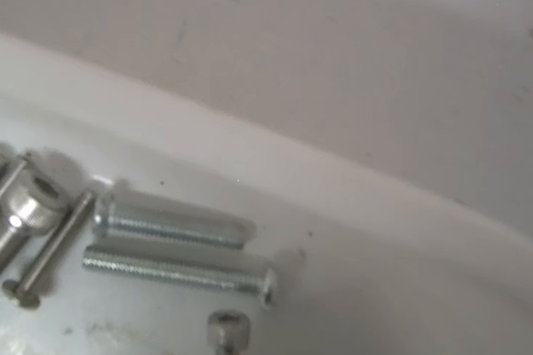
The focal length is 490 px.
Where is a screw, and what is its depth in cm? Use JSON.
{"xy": [106, 257], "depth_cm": 10.7}
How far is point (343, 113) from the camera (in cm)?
11.2
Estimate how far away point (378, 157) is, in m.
0.11
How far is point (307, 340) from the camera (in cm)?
10.8
